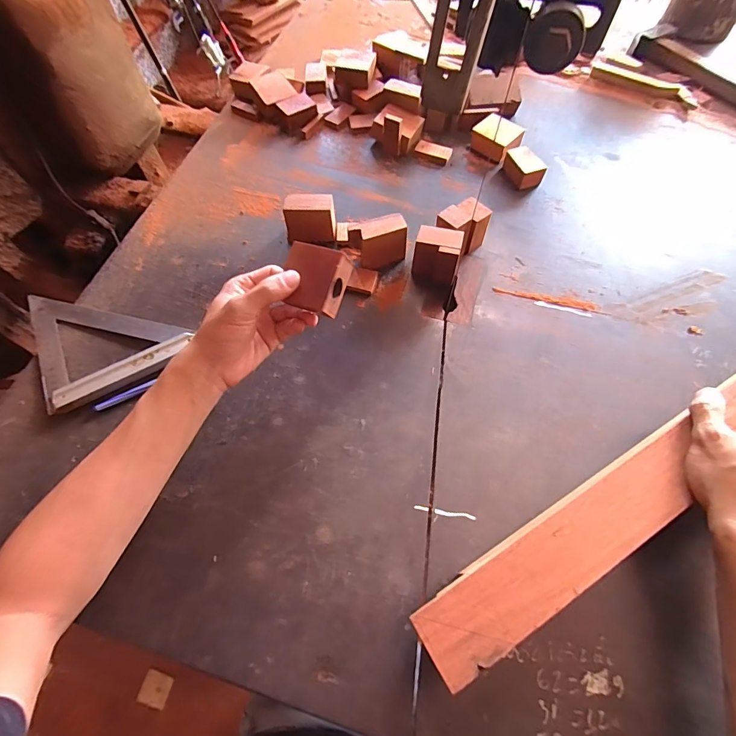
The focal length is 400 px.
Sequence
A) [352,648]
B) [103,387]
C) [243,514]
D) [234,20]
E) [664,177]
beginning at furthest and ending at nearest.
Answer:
[234,20], [664,177], [103,387], [243,514], [352,648]

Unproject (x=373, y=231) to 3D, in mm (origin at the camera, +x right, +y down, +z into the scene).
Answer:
(6, -165, 484)

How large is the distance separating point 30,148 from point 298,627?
0.76m

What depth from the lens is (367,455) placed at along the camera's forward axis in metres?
0.41

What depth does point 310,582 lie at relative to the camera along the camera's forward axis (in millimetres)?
363

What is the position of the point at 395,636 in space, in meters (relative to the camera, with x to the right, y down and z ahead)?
(0.024, 0.232, 0.345)

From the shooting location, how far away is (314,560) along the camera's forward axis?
371mm

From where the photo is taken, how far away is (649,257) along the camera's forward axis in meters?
0.53

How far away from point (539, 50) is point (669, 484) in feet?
1.15

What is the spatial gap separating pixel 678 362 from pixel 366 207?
17.37 inches

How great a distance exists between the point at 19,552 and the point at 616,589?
49.3cm

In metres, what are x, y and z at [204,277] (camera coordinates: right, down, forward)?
(-0.212, -0.118, 0.520)

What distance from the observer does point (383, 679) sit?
33.2 centimetres

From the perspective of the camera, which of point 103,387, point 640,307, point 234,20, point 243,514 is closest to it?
point 243,514

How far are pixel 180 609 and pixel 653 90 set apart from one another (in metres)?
1.01

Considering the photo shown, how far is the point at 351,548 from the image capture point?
37.5cm

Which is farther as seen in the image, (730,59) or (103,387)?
(730,59)

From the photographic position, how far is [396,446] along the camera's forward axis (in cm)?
41.9

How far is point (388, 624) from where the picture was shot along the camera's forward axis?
1.143 feet

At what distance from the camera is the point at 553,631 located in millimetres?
344

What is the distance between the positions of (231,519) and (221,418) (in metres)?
0.11

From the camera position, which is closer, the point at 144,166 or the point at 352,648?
the point at 352,648

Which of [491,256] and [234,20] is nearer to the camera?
[491,256]
